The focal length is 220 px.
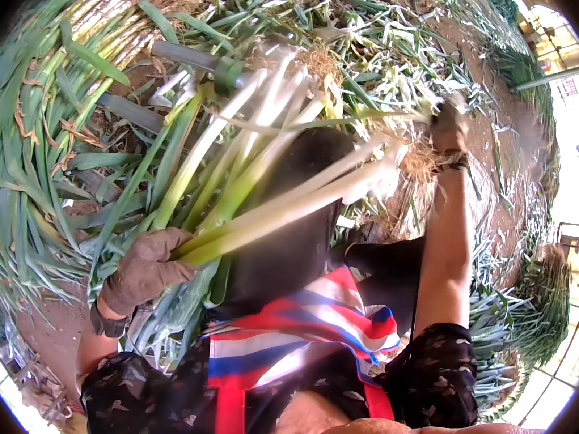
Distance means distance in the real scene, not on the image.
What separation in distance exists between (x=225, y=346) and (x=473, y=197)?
4.463 feet

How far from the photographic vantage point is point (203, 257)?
0.232 meters

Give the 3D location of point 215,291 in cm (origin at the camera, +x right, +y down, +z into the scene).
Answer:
(-12.1, 12.5, 34.0)

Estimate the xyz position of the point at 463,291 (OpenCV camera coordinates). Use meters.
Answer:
(0.253, 0.109, 0.235)

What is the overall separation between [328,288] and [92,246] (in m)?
0.517

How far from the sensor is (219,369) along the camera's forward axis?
0.185 meters

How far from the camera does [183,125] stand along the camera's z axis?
14.74 inches

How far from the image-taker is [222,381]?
0.166 meters

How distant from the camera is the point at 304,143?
0.375 metres

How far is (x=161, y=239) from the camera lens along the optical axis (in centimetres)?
21.6

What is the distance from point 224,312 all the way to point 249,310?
0.158 feet

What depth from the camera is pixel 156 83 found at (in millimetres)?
637

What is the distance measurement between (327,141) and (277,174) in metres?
0.115

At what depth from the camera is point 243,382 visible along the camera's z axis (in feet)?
0.554

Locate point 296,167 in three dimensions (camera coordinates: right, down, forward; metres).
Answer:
(0.012, -0.086, 0.381)

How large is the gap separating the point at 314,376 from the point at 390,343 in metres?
0.224

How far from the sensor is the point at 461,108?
87.9cm
